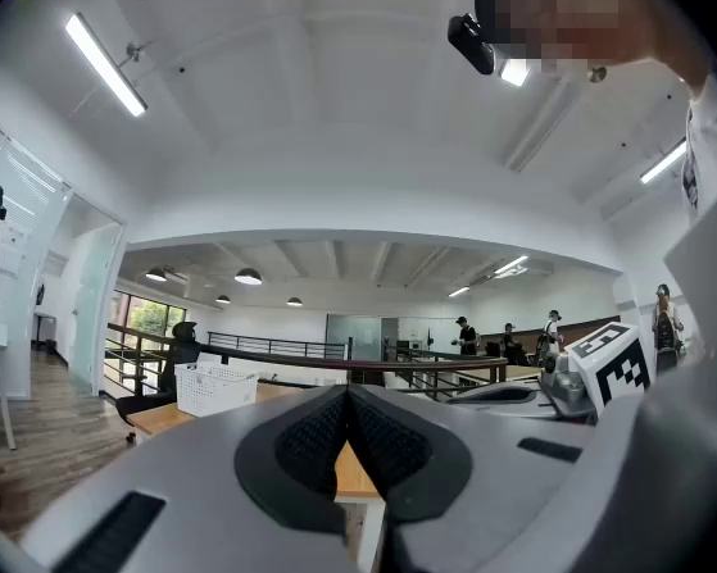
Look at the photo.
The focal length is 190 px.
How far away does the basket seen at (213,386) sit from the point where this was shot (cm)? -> ~62.7cm
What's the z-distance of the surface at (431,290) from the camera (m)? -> ~7.476m
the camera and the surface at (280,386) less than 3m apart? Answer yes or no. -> Yes
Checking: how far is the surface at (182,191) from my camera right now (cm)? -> ~195.2cm
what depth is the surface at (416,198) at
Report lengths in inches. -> ~76.3in
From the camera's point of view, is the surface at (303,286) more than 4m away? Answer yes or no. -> Yes
